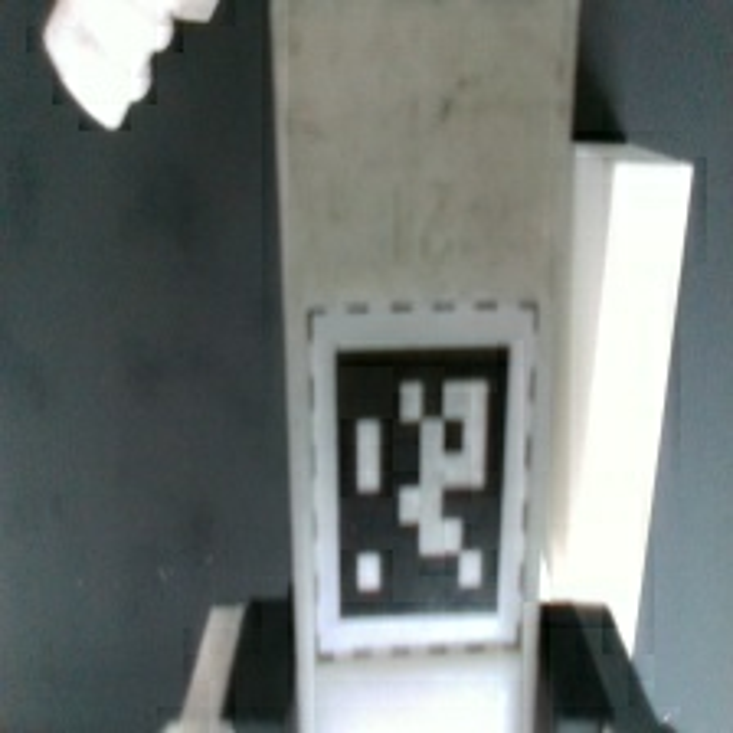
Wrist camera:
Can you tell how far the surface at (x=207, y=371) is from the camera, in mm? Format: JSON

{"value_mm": 165}

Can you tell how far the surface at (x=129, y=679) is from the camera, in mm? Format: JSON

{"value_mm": 184}

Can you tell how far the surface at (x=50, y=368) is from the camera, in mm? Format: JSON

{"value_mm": 162}

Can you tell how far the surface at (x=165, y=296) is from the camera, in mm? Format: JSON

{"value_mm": 160}

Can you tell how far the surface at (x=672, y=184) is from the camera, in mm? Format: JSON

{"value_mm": 132}

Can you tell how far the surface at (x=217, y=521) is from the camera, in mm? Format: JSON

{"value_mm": 175}

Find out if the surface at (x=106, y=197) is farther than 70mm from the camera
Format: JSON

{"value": true}

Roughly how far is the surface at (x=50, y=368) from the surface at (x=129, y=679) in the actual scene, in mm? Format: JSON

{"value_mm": 67}

